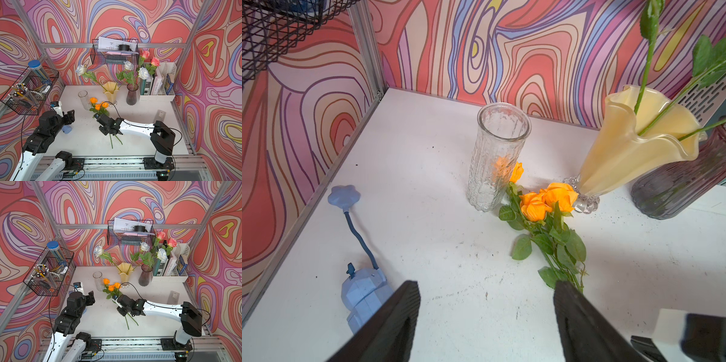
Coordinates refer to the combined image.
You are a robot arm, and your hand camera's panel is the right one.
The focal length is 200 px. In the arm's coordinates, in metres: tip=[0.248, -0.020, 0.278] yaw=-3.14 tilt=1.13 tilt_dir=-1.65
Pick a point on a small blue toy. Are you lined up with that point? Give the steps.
Small blue toy: at (363, 291)
Going straight down, the gripper lands at: (455, 327)
Offset right in the image ≈ -0.128 m
Offset up in the image ≈ 0.033 m
Image right, in the arm's axes = (cos(yaw), sin(yaw)) = (cos(-3.14), sin(-3.14)) = (-1.000, -0.002)
Image up, in the arm's axes = (-sin(yaw), cos(yaw)) = (0.002, -1.000)
Move = offset right * image right + offset up * image up = -0.128 * (-1.000, -0.002) + 0.033 * (0.002, -1.000) = (0.128, -0.033) m
Target = tip + move = (0.248, -0.020) + (0.128, -0.033) = (0.376, -0.053) m
Distance to move = sqrt(0.128^2 + (-0.033)^2) = 0.132 m
Lined up (within 0.02 m)? 0.132 >= 0.02, so no
